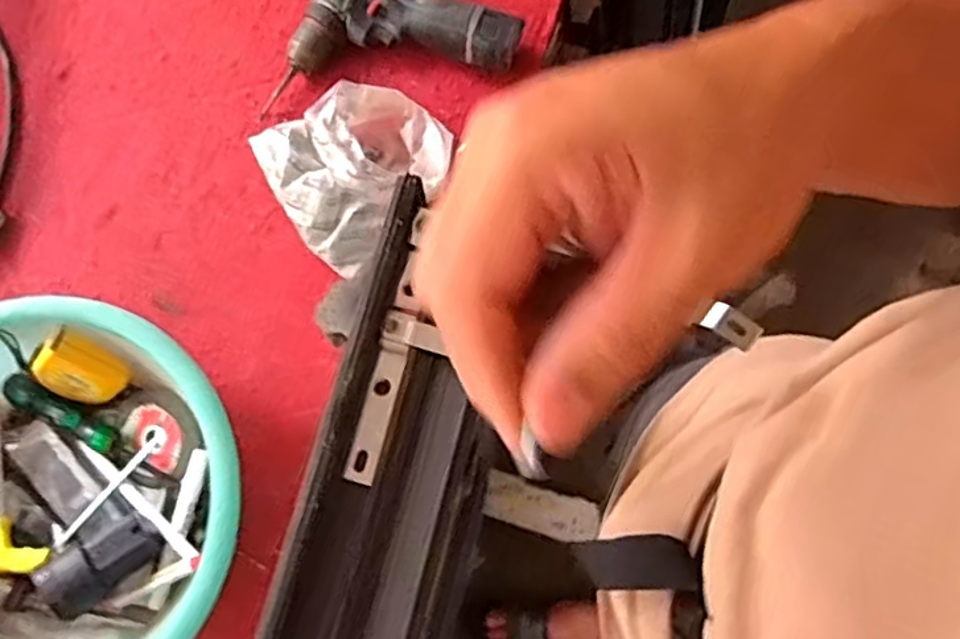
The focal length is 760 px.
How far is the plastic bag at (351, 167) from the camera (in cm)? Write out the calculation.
Edge pixels: (428, 111), (300, 240)
Real size ≈ 16.8 cm
Size in pixels = √((428 - 300)² + (240 - 111)²) = 182 px
Depth = focal length · real size / size in pixels = 760 · 16.8 / 182 = 70.2 cm
